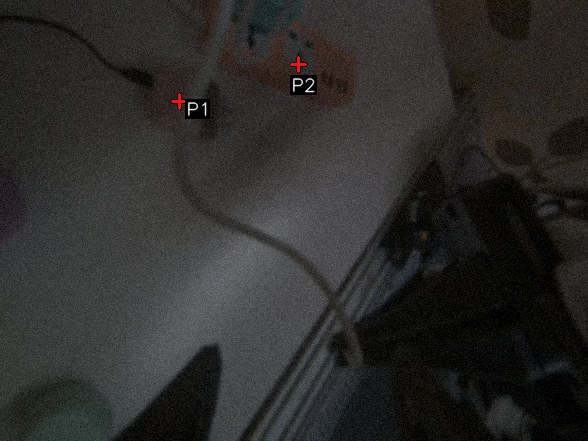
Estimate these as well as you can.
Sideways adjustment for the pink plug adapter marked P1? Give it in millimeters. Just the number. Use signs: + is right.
-95

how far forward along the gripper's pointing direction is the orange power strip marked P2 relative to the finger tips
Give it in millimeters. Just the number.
213

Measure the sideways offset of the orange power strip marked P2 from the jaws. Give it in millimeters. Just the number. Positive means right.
-7

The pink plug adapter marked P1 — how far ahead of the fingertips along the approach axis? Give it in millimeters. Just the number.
140

